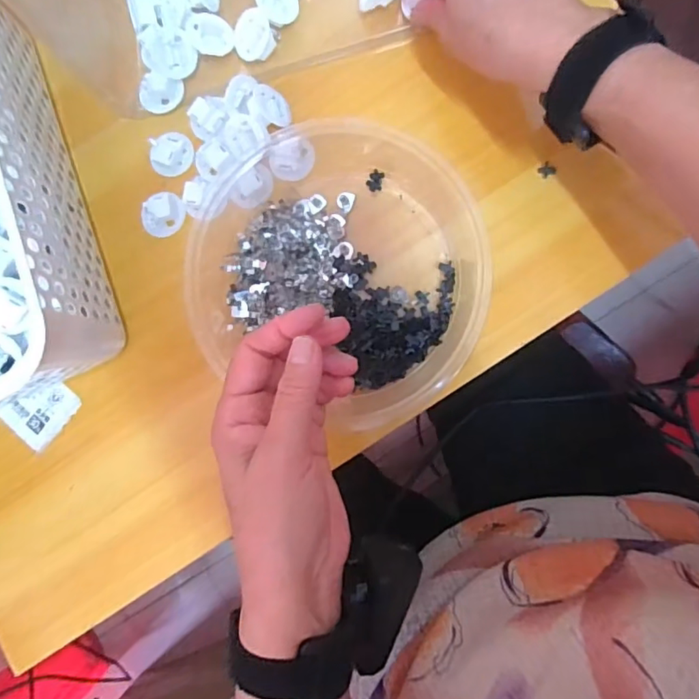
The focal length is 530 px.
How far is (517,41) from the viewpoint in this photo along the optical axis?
0.855 feet

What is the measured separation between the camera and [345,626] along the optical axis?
28.3 centimetres

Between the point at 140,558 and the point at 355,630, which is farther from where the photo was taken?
the point at 140,558

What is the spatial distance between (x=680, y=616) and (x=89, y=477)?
14.10 inches

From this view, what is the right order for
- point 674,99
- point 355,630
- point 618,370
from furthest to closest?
1. point 618,370
2. point 355,630
3. point 674,99

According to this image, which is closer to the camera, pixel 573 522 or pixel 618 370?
pixel 573 522

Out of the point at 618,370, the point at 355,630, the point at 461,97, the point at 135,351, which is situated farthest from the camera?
the point at 618,370

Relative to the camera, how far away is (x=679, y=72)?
23.1 cm

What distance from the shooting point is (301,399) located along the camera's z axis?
0.831 ft

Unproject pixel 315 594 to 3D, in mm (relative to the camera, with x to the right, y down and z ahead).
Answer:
(-16, 110, 256)

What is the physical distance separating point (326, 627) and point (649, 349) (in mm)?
731

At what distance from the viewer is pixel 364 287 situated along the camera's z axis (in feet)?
1.171

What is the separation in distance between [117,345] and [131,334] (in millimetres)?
20

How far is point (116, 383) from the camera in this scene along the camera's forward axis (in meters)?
0.383

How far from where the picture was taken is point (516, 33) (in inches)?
10.21

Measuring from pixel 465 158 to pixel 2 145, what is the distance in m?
0.287

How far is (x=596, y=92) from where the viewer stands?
0.805 feet

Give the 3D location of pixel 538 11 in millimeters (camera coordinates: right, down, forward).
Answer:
(96, -172, 254)

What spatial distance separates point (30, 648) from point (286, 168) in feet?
1.227

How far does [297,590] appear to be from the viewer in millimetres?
248

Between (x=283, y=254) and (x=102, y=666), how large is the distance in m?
0.819

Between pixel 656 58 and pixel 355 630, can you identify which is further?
pixel 355 630

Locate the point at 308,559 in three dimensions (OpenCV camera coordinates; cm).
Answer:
(-1.8, 9.2, 24.7)
